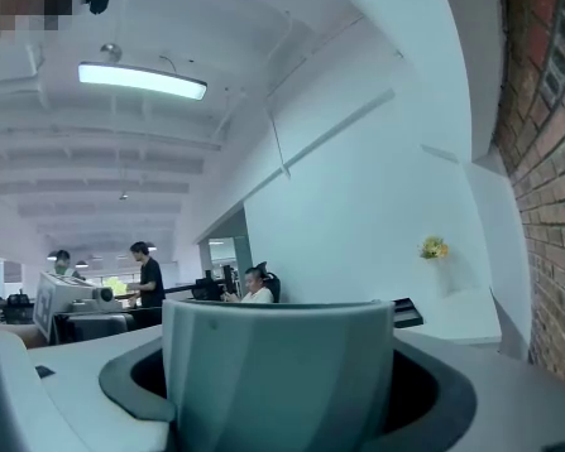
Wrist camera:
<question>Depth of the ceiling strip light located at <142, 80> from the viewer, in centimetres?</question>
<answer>120.9 centimetres</answer>
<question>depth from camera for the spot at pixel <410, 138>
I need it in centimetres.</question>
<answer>103.5 centimetres</answer>
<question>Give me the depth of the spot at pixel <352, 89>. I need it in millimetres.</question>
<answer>1258 millimetres</answer>
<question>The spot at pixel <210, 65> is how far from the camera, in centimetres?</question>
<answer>154.8 centimetres</answer>
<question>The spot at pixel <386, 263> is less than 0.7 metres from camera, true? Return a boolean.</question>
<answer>false</answer>
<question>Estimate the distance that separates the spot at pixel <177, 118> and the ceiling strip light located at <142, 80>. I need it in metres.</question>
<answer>1.401 metres</answer>
